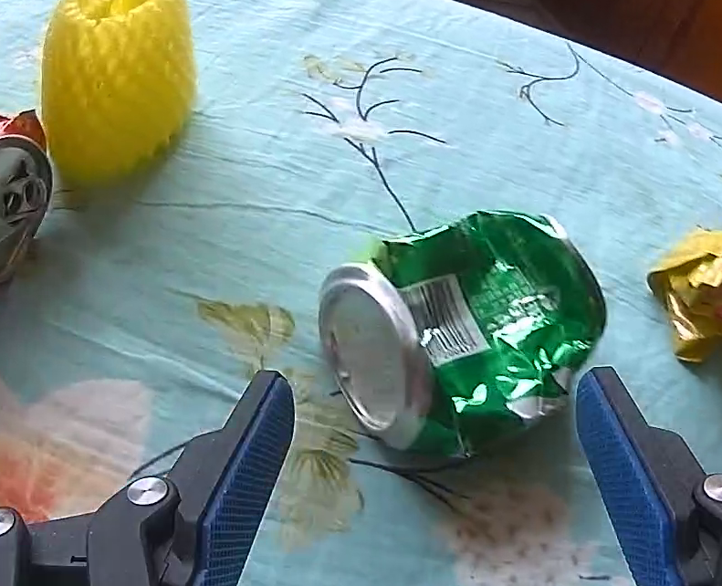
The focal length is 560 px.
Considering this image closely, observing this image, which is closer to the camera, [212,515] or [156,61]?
[212,515]

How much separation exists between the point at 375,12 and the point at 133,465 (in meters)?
0.32

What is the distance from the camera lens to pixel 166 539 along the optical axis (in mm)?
77

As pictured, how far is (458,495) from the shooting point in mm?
191

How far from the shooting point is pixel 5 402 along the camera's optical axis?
0.17 m

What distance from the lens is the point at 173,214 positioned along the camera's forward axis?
0.772 ft

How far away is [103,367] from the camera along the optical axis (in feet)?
0.63

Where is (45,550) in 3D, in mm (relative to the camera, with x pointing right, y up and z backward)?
(-50, -41, -72)

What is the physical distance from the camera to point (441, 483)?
0.19 m

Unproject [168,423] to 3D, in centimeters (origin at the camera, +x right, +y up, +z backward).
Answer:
(-6.7, -4.6, -18.7)

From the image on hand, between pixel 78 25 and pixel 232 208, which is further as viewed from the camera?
pixel 232 208

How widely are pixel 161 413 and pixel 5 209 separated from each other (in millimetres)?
98

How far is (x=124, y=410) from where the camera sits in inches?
7.32

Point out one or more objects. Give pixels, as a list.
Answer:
- crushed green can (463, 326)

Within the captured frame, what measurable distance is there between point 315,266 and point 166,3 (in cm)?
13.1

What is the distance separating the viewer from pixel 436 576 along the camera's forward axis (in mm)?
174

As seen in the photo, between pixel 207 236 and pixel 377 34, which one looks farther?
pixel 377 34

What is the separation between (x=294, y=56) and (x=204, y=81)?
0.06 m
